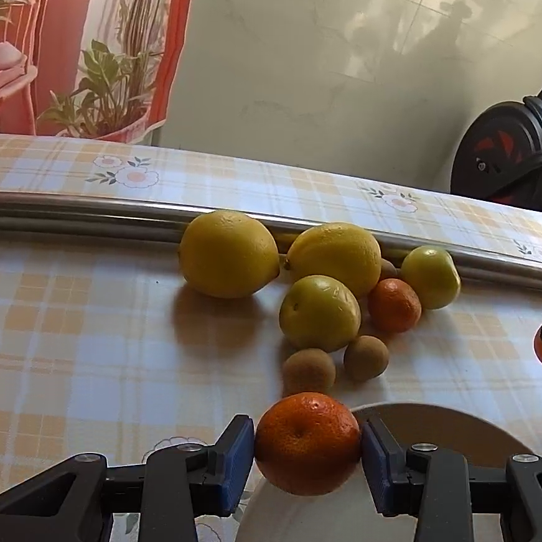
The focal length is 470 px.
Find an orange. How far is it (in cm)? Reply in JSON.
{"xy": [308, 442], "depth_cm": 12.5}
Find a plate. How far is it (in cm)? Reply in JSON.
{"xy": [339, 523], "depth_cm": 20.3}
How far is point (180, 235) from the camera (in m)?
0.31
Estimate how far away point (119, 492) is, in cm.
8.7
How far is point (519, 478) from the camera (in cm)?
8.2
